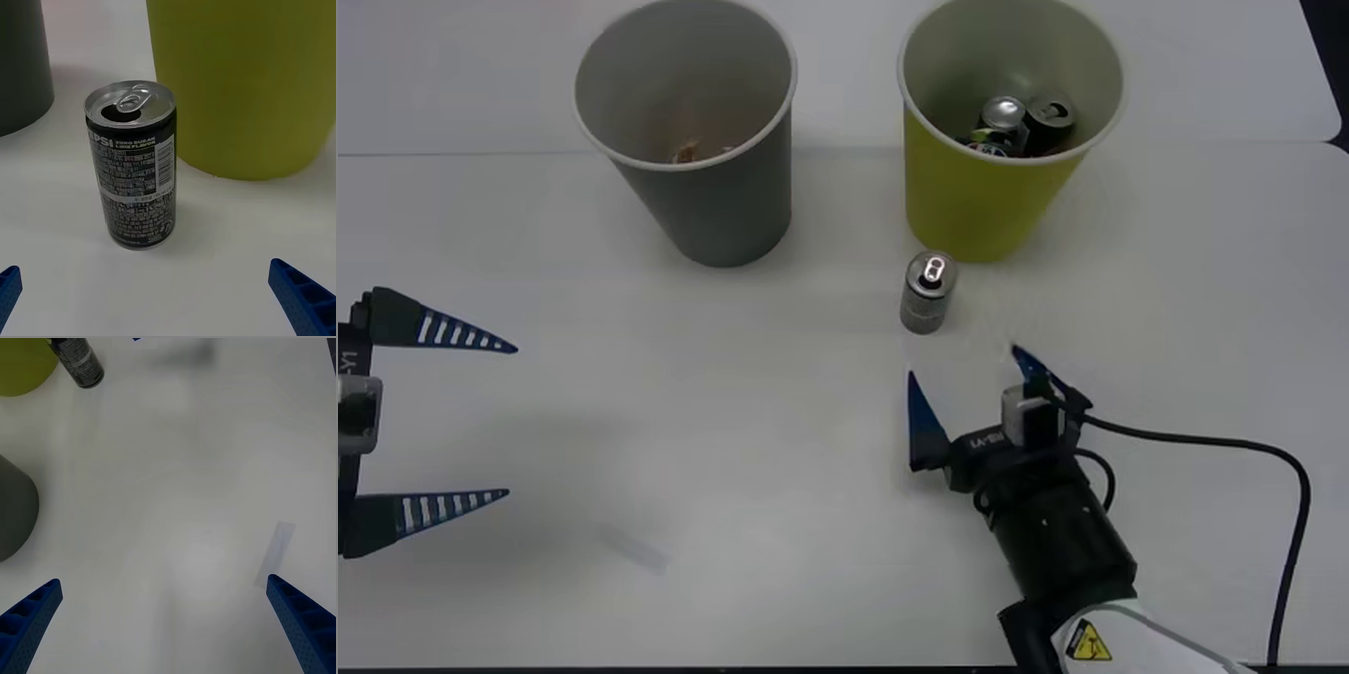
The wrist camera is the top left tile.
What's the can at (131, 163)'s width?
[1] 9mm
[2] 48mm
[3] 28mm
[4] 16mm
2
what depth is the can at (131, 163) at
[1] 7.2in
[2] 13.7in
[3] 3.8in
1
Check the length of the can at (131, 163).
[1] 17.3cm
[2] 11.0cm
2
